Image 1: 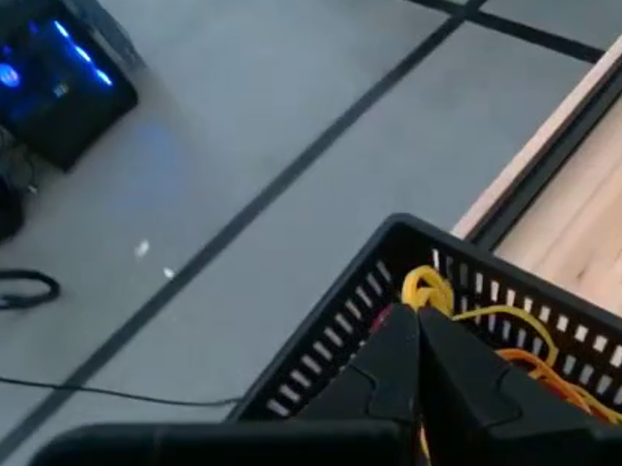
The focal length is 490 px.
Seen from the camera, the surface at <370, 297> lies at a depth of 8.1 in.
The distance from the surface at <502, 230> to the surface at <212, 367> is 46.7 in.
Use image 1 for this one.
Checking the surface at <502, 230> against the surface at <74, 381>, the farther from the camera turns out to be the surface at <74, 381>.
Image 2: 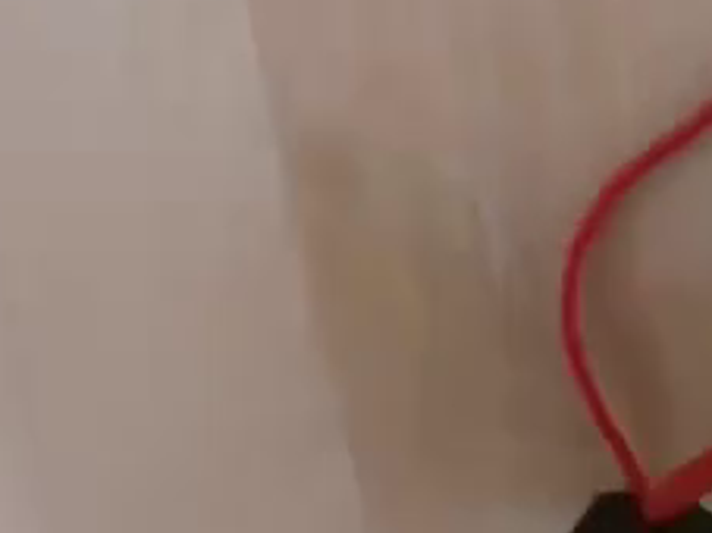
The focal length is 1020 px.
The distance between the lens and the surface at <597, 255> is 3.9 in.
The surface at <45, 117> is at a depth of 4.3 in.
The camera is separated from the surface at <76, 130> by 4.2 in.
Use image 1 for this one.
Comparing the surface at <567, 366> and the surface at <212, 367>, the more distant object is the surface at <212, 367>.
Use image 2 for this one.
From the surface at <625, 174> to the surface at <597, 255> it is 0.3 in.
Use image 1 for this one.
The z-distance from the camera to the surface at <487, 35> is 69.5 in.
